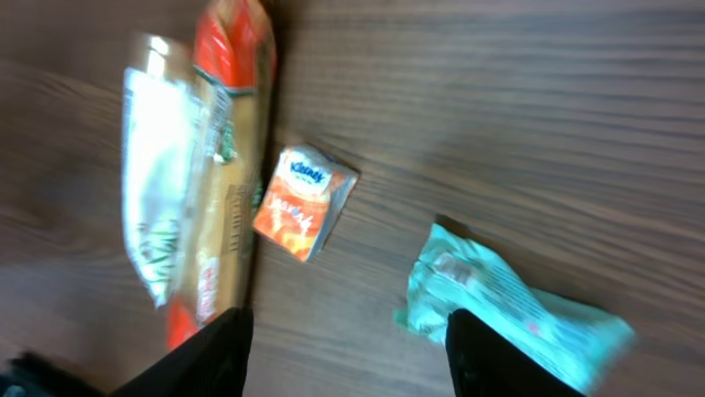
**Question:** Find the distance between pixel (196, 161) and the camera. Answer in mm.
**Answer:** About 252 millimeters.

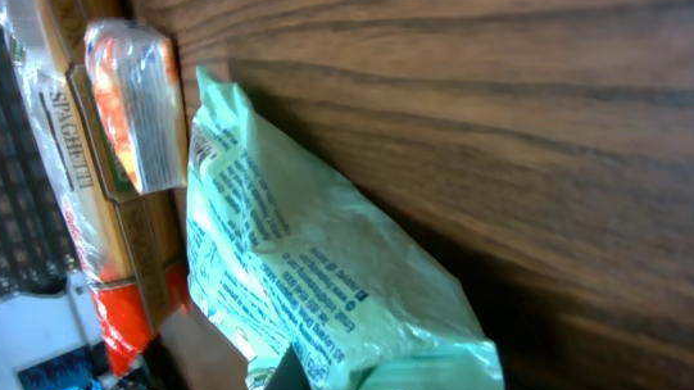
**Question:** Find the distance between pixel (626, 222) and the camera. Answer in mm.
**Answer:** About 55 millimeters.

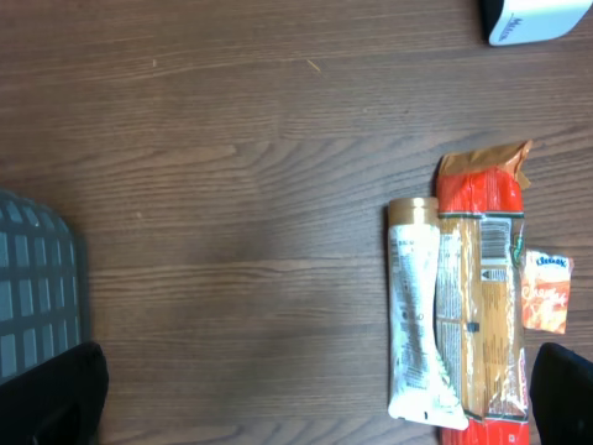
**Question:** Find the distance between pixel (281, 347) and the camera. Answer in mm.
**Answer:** About 406 millimeters.

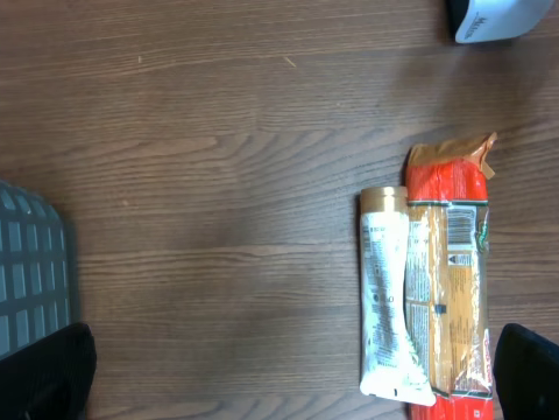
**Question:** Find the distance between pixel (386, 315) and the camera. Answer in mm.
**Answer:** About 363 millimeters.

